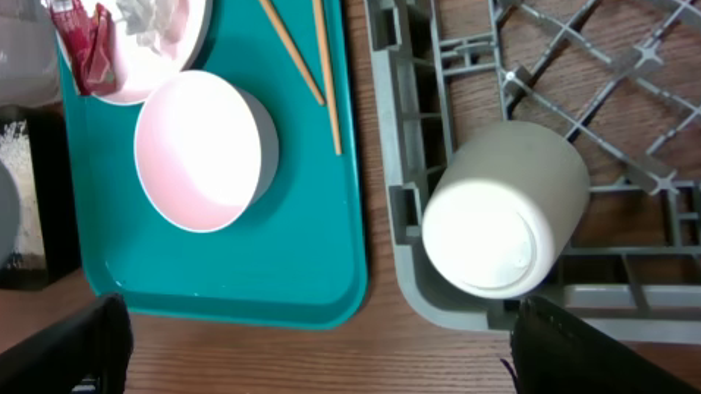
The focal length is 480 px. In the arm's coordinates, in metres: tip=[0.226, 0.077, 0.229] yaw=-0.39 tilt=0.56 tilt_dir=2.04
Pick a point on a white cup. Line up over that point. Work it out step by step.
White cup: pixel (508, 201)
Going straight down, the gripper lands at: (443, 207)
Error right in the image ≈ 0.026 m
Error up in the image ≈ 0.005 m
Image right, in the arm's axes = (cos(yaw), sin(yaw)) = (cos(-0.39), sin(-0.39)) = (0.925, -0.380)
Image up, in the arm's axes = (-sin(yaw), cos(yaw)) = (0.380, 0.925)
Move = error right × image right + error up × image up = 0.026 × (0.925, -0.380) + 0.005 × (0.380, 0.925) = (0.026, -0.005) m
Target = tip + move = (0.226, 0.077) + (0.026, -0.005) = (0.252, 0.072) m
Length of the move = √(0.026² + (-0.005)²) = 0.026 m
Lined up already (within 0.02 m)? 0.026 ≥ 0.02, so no
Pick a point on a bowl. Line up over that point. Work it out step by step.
Bowl: pixel (204, 128)
Going straight down, the gripper lands at: (443, 207)
Error right in the image ≈ -0.214 m
Error up in the image ≈ 0.026 m
Image right, in the arm's axes = (cos(yaw), sin(yaw)) = (cos(-0.39), sin(-0.39)) = (0.925, -0.380)
Image up, in the arm's axes = (-sin(yaw), cos(yaw)) = (0.380, 0.925)
Move = error right × image right + error up × image up = -0.214 × (0.925, -0.380) + 0.026 × (0.380, 0.925) = (-0.188, 0.105) m
Target = tip + move = (0.226, 0.077) + (-0.188, 0.105) = (0.038, 0.182) m
Length of the move = √((-0.188)² + 0.105²) = 0.215 m
Lined up already (within 0.02 m)? 0.215 ≥ 0.02, so no
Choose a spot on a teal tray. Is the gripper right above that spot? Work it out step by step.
Teal tray: pixel (273, 271)
Going straight down, the gripper lands at: (443, 207)
Error right in the image ≈ -0.156 m
Error up in the image ≈ -0.089 m
Image right, in the arm's axes = (cos(yaw), sin(yaw)) = (cos(-0.39), sin(-0.39)) = (0.925, -0.380)
Image up, in the arm's axes = (-sin(yaw), cos(yaw)) = (0.380, 0.925)
Move = error right × image right + error up × image up = -0.156 × (0.925, -0.380) + (-0.089) × (0.380, 0.925) = (-0.178, -0.023) m
Target = tip + move = (0.226, 0.077) + (-0.178, -0.023) = (0.048, 0.054) m
Length of the move = √((-0.178)² + (-0.023)²) = 0.179 m
Lined up (within 0.02 m)? 0.179 ≥ 0.02, so no
